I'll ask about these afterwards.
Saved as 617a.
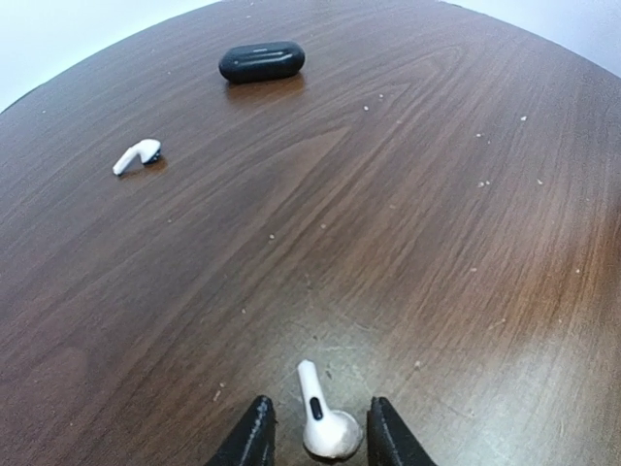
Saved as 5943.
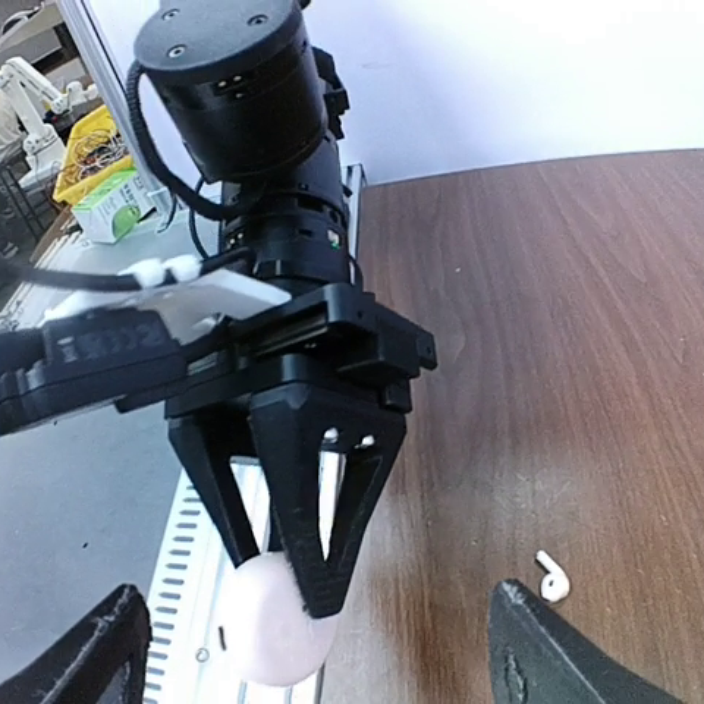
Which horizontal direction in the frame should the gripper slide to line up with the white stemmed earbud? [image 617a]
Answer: left
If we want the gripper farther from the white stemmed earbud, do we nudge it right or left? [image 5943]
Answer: left
